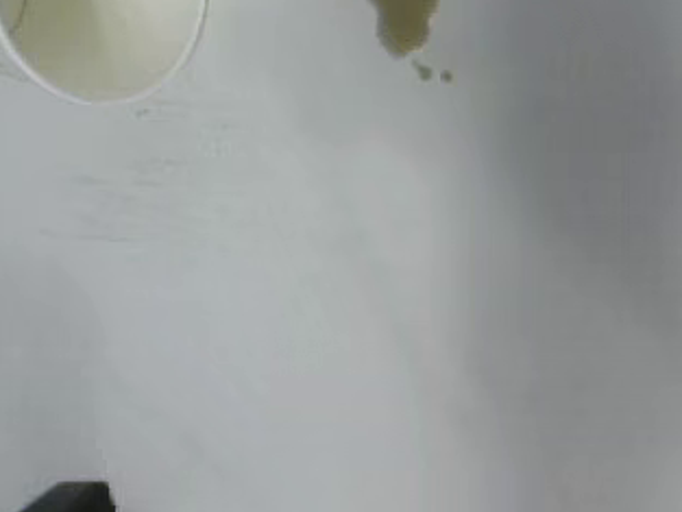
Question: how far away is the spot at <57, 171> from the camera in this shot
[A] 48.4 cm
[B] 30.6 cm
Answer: A

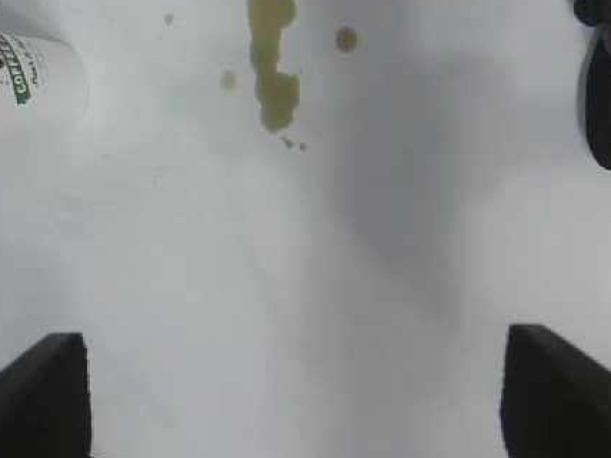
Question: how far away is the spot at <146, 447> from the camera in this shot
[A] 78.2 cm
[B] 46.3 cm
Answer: B

